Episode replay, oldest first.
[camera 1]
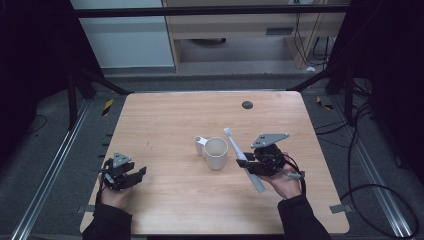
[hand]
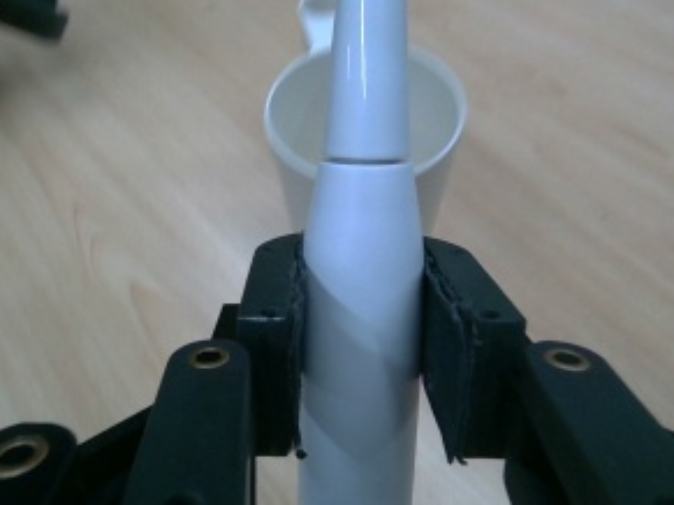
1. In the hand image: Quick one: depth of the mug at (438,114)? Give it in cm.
19.1 cm
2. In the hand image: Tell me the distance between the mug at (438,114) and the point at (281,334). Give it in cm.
14.2 cm
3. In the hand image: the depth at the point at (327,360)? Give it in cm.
9.0 cm
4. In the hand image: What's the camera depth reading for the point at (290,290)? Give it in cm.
8.2 cm
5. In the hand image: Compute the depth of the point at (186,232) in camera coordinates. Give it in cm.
28.2 cm
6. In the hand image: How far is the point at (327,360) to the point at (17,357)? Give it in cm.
22.6 cm
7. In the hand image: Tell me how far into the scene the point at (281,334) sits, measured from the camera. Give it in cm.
7.3 cm
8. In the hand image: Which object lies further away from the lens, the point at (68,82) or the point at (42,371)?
the point at (68,82)
